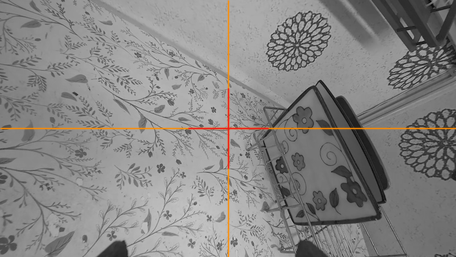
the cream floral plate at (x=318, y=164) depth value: 34.2 centimetres
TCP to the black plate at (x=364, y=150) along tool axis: 19.4 centimetres
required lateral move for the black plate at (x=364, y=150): right
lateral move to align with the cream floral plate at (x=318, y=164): 19.9 centimetres to the right
